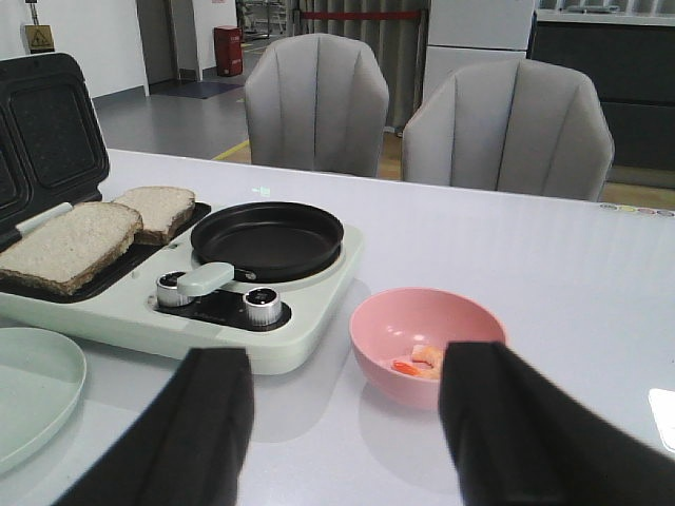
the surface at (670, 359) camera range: 505 mm
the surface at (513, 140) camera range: 1302 mm
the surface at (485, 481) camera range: 80 mm
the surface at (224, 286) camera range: 496 mm
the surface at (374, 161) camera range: 1780 mm
